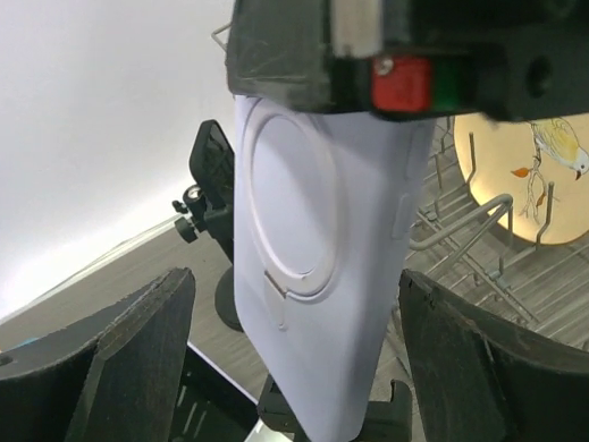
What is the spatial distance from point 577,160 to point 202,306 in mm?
443

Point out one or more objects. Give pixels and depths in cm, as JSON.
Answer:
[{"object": "phone stand", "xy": [380, 433], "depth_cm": 20.6}]

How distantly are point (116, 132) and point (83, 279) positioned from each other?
0.24 m

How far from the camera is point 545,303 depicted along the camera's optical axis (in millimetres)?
423

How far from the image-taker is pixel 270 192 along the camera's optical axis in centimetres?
13.0

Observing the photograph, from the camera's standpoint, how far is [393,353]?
1.453 feet

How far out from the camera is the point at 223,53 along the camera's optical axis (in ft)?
2.08

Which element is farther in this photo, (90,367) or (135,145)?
(135,145)

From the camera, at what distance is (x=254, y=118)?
0.422ft

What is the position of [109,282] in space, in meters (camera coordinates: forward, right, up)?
(0.669, -0.276, -0.093)

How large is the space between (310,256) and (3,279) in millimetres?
745

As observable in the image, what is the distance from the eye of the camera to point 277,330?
0.15 m

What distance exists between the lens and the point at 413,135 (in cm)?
8.0

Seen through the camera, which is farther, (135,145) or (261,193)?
(135,145)

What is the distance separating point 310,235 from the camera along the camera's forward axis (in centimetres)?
11.3

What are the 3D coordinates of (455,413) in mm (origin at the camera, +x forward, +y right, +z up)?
(95, 35, -42)

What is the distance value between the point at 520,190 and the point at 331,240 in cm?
40.9

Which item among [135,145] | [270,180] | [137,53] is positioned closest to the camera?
[270,180]
